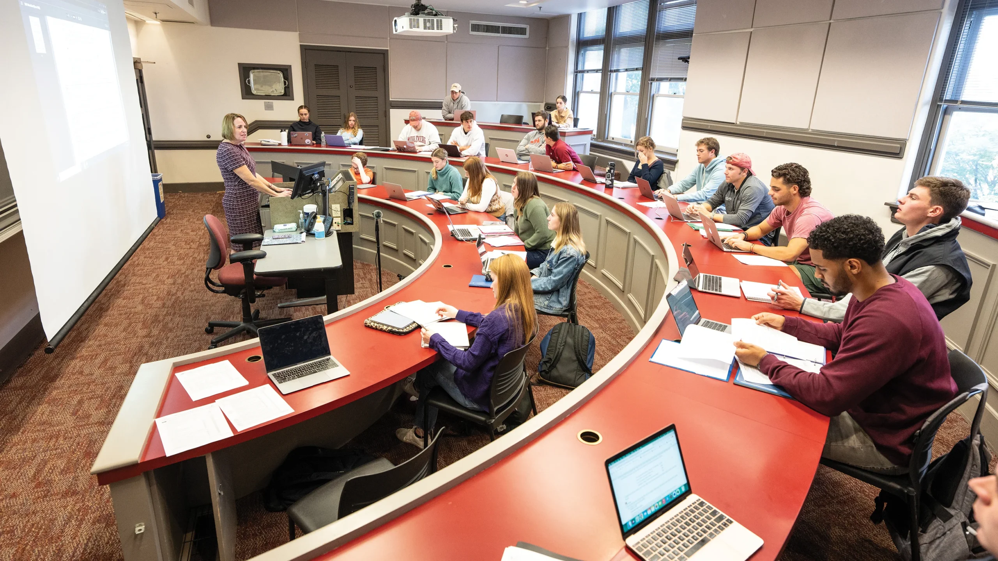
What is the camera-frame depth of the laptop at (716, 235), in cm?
360.2
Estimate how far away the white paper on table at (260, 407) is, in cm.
194.4
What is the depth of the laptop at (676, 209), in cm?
434.0
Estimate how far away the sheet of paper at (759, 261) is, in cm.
341.8
